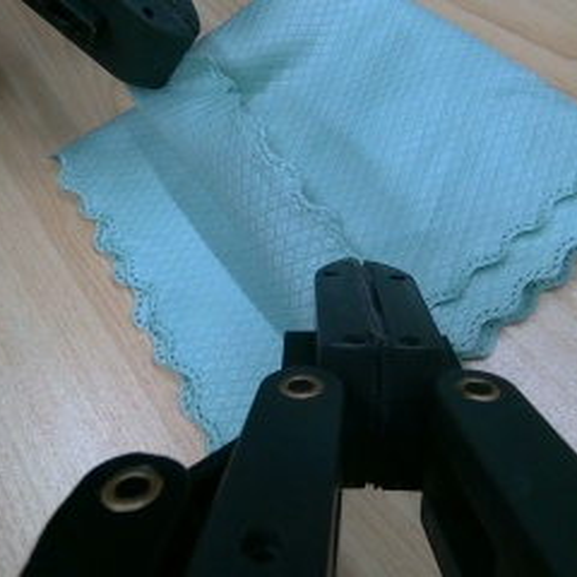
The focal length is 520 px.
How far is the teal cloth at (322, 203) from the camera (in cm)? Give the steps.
Real size ≈ 12.8 cm
Opposite edges: (136, 307), (542, 82)
Apparent size = sqrt((542 - 136)^2 + (307 - 82)^2) = 464 px
Distance from the camera = focal length * real size / apparent size = 520 * 12.8 / 464 = 14.3 cm
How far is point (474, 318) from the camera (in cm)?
11.5
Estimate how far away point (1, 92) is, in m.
0.183
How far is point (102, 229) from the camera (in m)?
0.149
